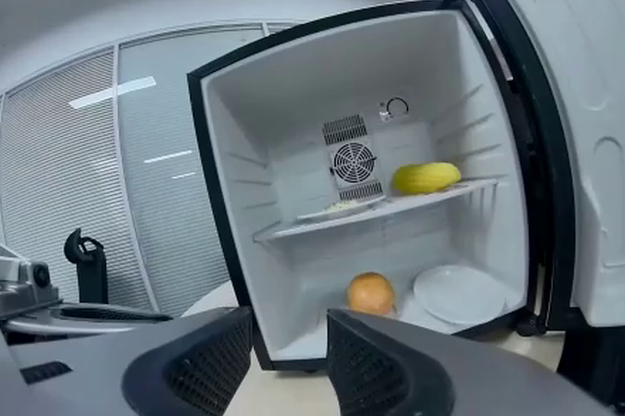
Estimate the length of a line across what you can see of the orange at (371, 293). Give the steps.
True span ≈ 6.6 cm
Edge pixels: (347, 293), (393, 293)
Span in the image = 393 − 347 = 46 px
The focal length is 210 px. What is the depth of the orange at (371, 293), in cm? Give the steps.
Depth = focal length × true span / span in the image = 210 × 6.6 / 46 = 30.1 cm
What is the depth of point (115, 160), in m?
1.09
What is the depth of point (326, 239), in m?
0.45
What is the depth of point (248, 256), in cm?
28.0
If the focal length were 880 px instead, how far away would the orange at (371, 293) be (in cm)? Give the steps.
Depth = focal length × true span / span in the image = 880 × 6.6 / 46 = 126.3 cm
